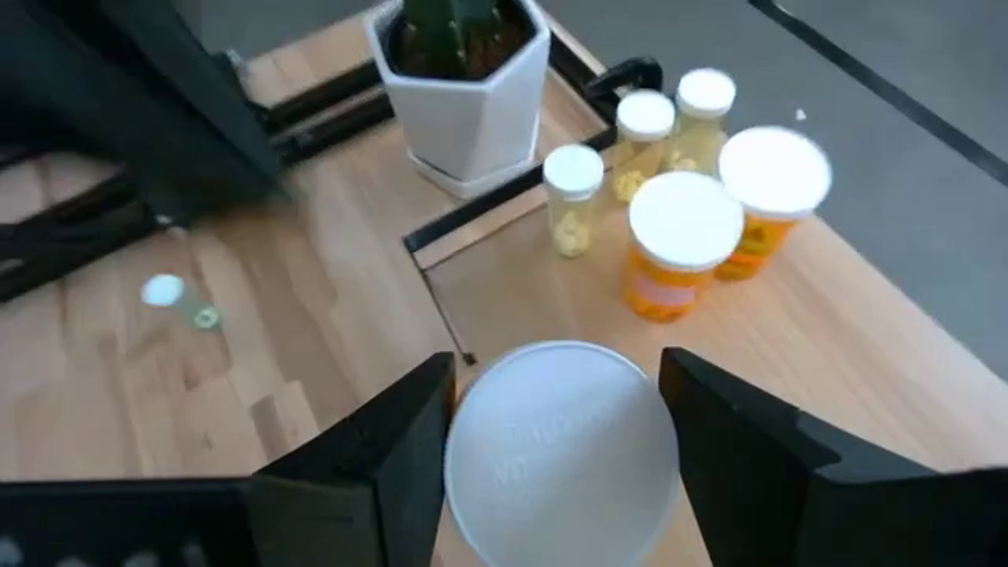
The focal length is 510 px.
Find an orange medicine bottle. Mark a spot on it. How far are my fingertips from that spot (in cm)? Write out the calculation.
Where the fingertips would meet: pixel (563, 370), depth ≈ 10.9 cm
Orange medicine bottle: pixel (687, 218), depth ≈ 20.4 cm
Ahead = object depth - fingertip depth = 20.4 - 10.9 = 9.5 cm
Right of the fingertips ≈ 5.9 cm
Down from the fingertips ≈ -4.5 cm
Distance = sqrt(ahead^2 + right^2 + down^2) = sqrt(9.5^2 + 5.9^2 + (-4.5)^2) = 12.1 cm
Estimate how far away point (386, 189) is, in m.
0.493
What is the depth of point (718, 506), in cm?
7.9
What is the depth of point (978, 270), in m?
1.279
